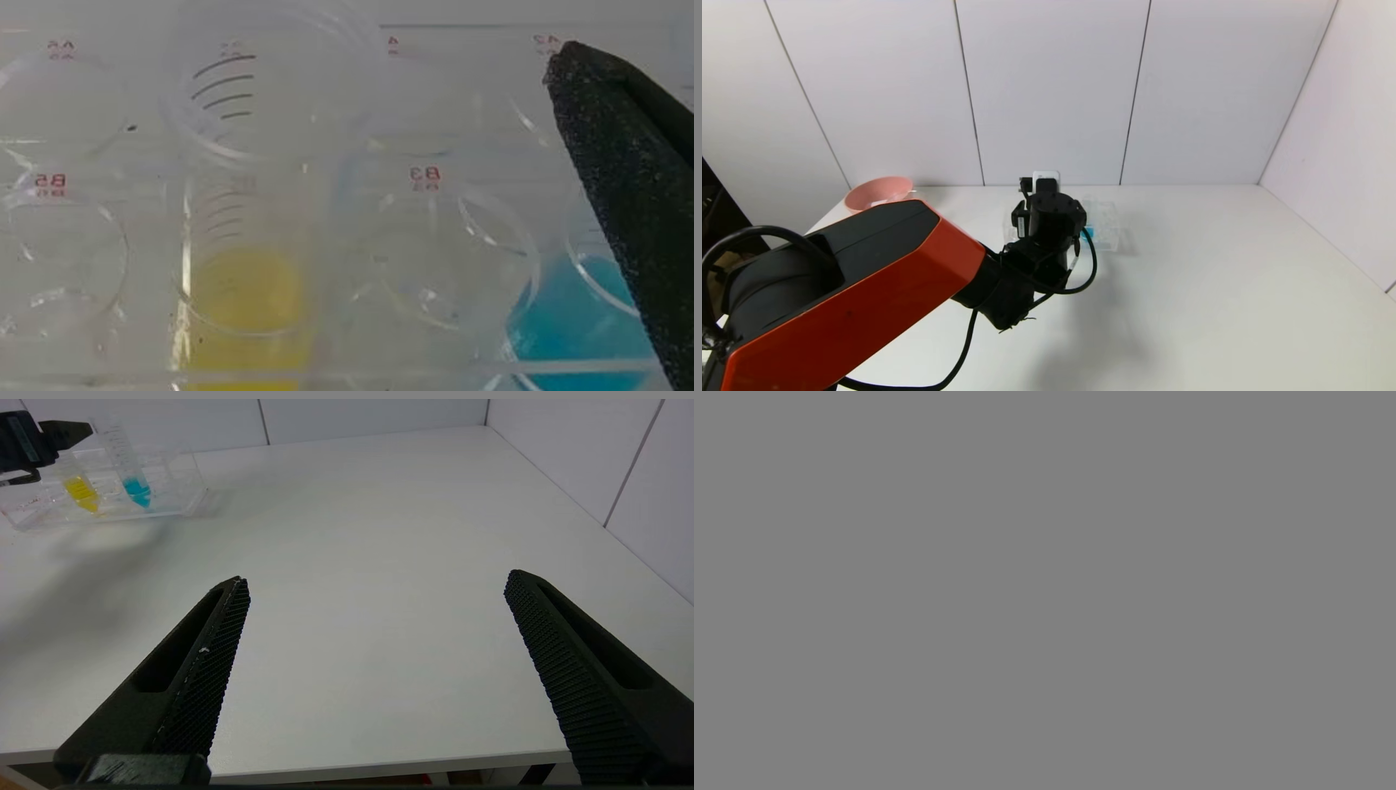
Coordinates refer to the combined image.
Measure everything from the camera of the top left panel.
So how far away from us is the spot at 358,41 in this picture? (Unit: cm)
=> About 29.1 centimetres.
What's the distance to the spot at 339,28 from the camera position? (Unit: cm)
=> About 29.4 centimetres.
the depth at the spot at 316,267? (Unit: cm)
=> About 22.9 centimetres.
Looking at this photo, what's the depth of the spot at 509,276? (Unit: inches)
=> About 9.6 inches.
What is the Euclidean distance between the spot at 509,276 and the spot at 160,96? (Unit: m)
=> About 0.119 metres.
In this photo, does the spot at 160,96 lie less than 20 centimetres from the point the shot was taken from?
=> No.
